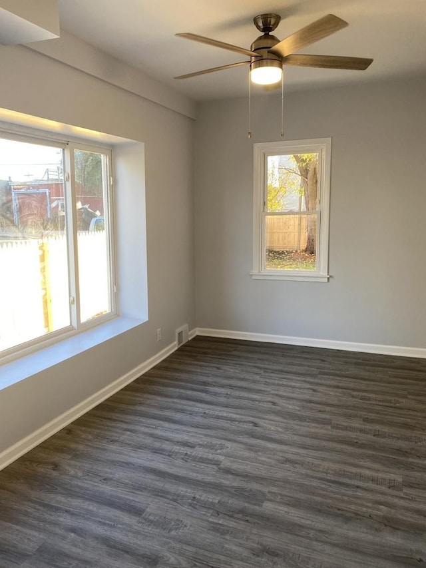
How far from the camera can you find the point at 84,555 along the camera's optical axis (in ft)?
6.41

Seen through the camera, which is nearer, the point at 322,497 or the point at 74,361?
the point at 322,497

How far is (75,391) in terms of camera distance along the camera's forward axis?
3.23 m

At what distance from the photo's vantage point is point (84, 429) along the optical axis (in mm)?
3064

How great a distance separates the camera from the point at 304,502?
2295mm

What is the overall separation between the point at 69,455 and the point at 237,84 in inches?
140

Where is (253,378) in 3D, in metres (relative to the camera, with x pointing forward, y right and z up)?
(3.96, 0.38, -0.87)

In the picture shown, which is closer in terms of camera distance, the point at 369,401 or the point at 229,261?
the point at 369,401

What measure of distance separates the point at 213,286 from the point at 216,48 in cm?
264

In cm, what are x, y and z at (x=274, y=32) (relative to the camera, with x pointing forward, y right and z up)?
(303, 43, 176)

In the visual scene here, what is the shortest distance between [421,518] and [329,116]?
3.68m

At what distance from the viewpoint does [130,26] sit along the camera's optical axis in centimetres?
283

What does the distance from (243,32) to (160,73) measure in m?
1.03

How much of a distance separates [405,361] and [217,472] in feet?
8.60

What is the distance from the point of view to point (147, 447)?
284cm

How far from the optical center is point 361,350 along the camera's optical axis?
4633 mm

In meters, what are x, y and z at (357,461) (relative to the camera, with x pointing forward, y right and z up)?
(2.66, 0.89, -1.09)

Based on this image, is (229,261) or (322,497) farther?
(229,261)

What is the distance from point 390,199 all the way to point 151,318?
267 centimetres

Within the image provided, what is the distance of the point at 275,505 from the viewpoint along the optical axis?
2.28 meters

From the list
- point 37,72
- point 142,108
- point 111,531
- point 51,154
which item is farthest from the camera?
point 142,108

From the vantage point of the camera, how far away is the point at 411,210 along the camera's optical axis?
4.29 meters

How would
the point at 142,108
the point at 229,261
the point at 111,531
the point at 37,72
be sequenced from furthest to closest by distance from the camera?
the point at 229,261 → the point at 142,108 → the point at 37,72 → the point at 111,531
